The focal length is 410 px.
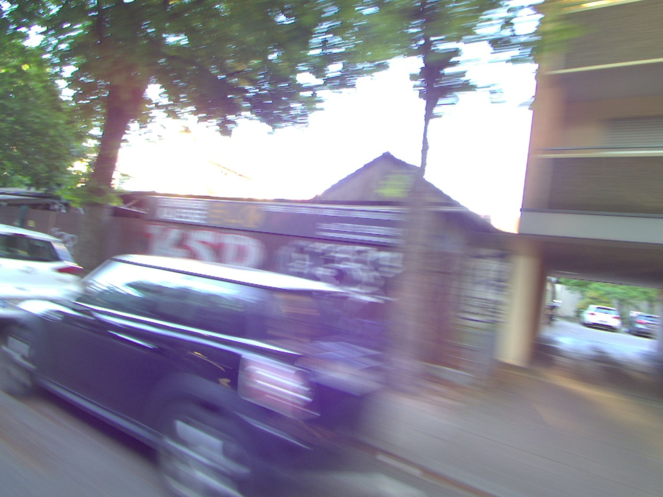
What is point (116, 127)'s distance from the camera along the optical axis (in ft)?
33.9

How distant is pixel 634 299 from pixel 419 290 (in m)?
39.1

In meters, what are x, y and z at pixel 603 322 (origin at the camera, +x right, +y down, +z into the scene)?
(16.83, 4.44, 25.45)

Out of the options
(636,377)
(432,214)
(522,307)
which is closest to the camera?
(432,214)

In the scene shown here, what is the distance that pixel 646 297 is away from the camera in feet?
97.6

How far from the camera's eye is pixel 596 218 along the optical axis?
7187 millimetres

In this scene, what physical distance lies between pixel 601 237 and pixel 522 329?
2.25 meters

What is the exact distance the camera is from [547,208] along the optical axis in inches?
310

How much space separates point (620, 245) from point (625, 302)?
31.2 metres

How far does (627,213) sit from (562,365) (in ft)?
12.3

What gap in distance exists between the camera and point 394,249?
667 cm

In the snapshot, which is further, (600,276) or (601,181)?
(600,276)

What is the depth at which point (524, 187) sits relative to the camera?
8436 mm

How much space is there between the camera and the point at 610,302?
30.6 m

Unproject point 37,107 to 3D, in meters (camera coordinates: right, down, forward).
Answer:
(-9.30, -4.29, 12.92)

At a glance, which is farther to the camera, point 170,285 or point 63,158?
point 63,158

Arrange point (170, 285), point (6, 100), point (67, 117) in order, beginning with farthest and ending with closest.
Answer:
point (67, 117), point (6, 100), point (170, 285)

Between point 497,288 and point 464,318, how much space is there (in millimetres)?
943

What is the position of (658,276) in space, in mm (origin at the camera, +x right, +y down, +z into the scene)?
(9464, 779, 11958)

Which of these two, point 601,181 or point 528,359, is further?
point 528,359

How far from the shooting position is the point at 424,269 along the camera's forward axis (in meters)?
5.48

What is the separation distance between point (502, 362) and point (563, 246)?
9.58 feet

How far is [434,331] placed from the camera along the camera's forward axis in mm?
6155
